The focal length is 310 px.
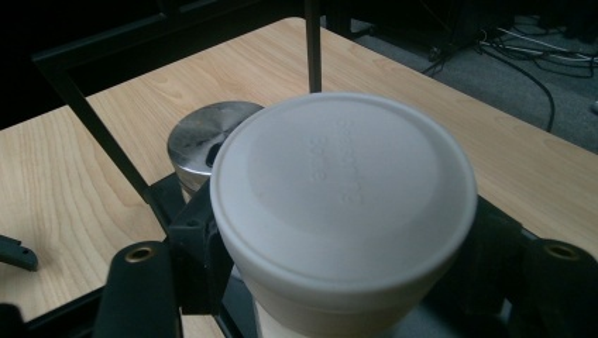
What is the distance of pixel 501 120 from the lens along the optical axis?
293 millimetres

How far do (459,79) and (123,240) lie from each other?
1672mm

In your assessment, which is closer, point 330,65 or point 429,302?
point 429,302

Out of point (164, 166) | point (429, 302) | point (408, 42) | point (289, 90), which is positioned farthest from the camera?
point (408, 42)

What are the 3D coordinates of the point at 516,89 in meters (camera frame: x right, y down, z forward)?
(1.036, -0.384, 1.437)

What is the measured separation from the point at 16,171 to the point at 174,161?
26.9 cm

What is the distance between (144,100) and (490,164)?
0.360 m

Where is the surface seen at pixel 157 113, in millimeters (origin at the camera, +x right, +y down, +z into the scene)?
(-154, -62, 334)

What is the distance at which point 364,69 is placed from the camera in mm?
364

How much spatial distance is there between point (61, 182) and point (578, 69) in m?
2.104

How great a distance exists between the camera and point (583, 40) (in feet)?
5.388

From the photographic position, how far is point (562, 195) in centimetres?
23.1

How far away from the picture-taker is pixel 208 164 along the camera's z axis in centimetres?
12.4

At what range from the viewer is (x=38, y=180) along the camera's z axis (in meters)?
0.277

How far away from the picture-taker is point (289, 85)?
353 millimetres

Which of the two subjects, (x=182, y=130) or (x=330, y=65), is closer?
(x=182, y=130)

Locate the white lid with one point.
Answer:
(344,204)

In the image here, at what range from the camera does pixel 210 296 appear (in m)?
0.070
